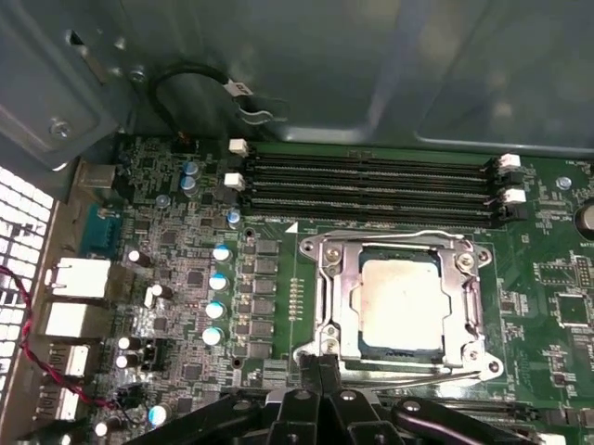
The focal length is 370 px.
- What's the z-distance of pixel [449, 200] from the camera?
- I'd estimate 8.1 inches.
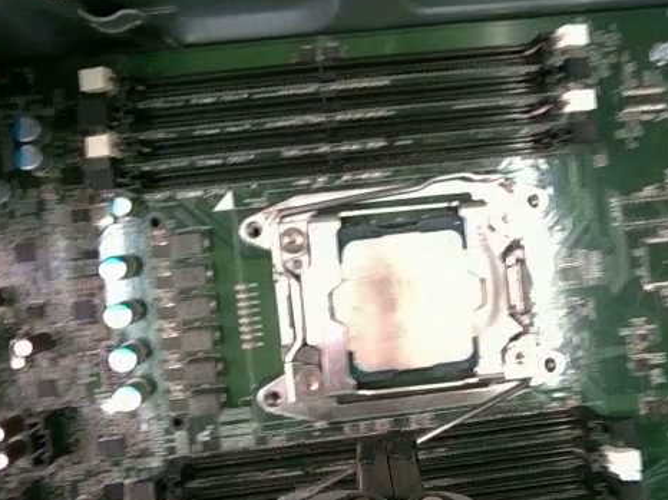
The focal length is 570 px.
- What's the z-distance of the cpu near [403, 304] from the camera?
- I'd estimate 7.3 inches.
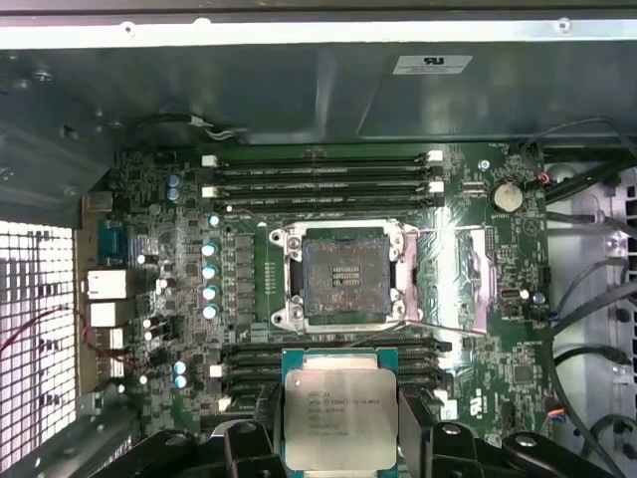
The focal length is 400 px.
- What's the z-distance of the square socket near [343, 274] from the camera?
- I'd estimate 10.6 inches.
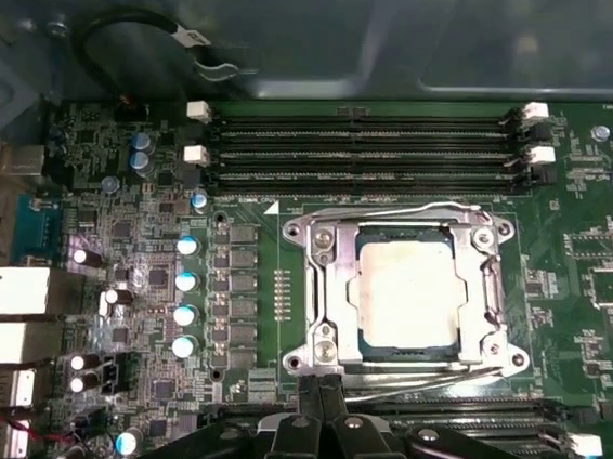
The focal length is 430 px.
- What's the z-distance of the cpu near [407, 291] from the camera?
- I'd estimate 7.1 inches.
